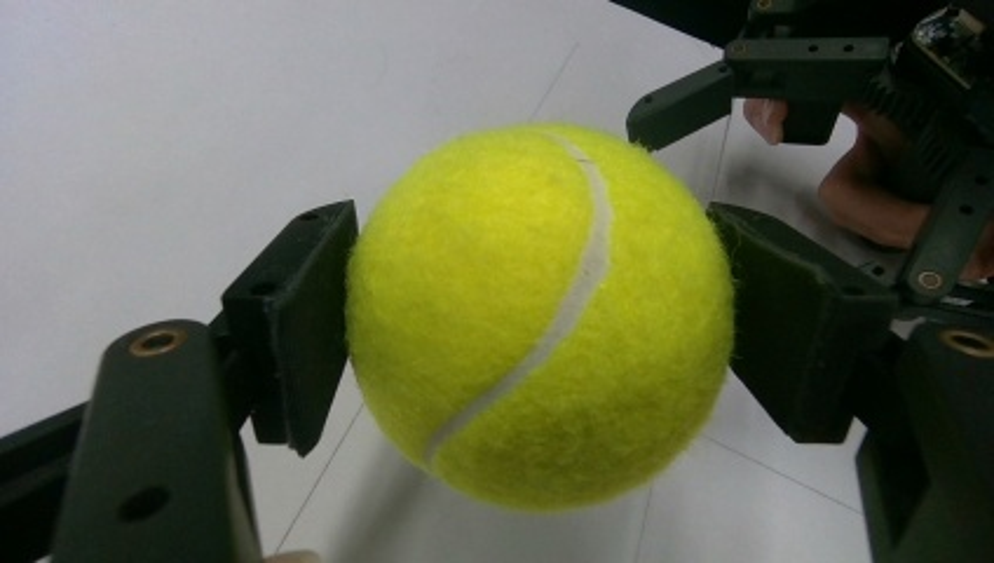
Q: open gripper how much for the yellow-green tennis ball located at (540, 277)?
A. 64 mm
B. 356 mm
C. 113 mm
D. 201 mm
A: A. 64 mm
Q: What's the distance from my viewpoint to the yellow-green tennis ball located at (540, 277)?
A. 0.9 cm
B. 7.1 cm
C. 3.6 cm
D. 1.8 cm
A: B. 7.1 cm
